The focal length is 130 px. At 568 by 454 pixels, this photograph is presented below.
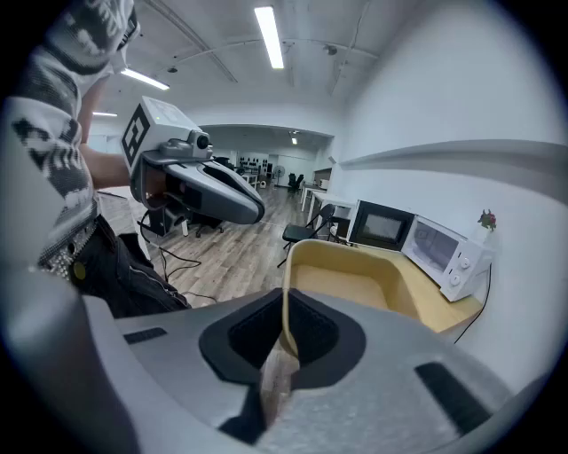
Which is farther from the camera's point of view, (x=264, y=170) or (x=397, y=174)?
(x=264, y=170)

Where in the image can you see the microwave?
(439, 249)

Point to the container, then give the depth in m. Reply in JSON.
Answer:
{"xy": [355, 279], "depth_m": 0.158}

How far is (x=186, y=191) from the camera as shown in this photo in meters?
0.106

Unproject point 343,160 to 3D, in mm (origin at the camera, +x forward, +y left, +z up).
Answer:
(2682, -1287, 1391)

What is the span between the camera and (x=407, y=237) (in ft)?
2.034

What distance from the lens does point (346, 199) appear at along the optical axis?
2475 mm

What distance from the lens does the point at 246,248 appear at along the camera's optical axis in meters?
1.801

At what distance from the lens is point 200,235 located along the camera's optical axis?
73.18 inches

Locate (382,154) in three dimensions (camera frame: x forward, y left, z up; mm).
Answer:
(1312, -1174, 823)

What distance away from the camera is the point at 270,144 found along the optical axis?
454.2 centimetres

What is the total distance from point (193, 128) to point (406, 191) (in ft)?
5.133

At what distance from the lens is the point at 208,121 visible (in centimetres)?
288.4

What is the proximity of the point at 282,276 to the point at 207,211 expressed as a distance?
4.754 ft

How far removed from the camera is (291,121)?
9.351 feet

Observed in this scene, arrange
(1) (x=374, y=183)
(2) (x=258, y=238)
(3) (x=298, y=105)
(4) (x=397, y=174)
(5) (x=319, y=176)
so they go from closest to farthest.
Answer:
(4) (x=397, y=174) < (1) (x=374, y=183) < (2) (x=258, y=238) < (3) (x=298, y=105) < (5) (x=319, y=176)

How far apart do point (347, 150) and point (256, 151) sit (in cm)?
340.2

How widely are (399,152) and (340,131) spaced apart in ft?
7.796

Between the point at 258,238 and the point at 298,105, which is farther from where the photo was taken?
the point at 298,105
